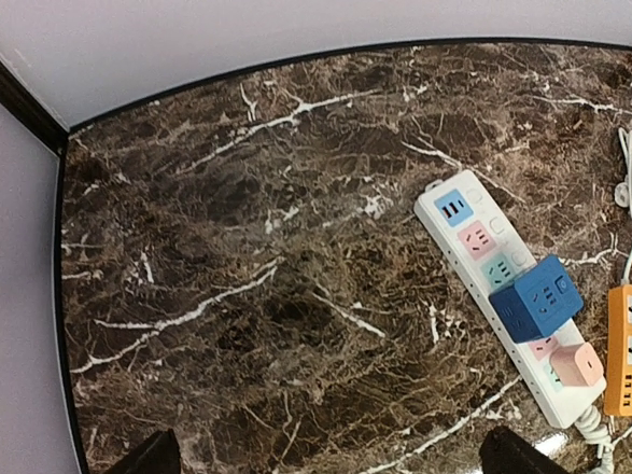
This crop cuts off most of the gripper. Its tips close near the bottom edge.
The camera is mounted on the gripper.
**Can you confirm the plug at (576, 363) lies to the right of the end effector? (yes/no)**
yes

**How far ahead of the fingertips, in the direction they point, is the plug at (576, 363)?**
Estimated 6.2 inches.

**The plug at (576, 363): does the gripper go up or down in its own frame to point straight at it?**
Shift down.

